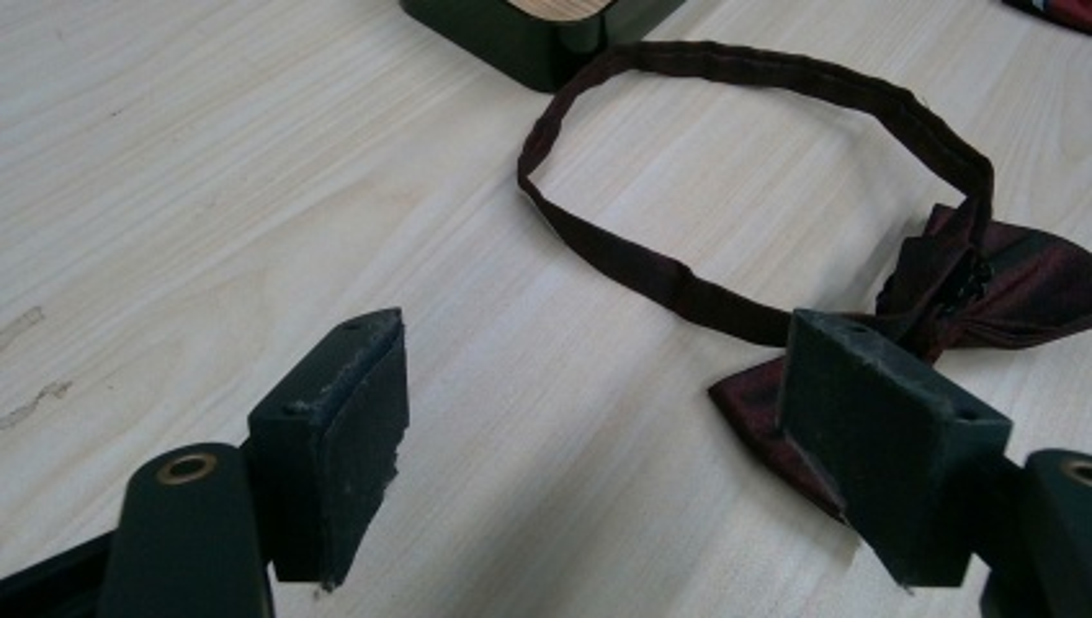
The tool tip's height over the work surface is 1.9 in.
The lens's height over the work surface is 5.9 in.
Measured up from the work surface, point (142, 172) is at 0.0 in.
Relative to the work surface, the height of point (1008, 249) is 0.6 in.
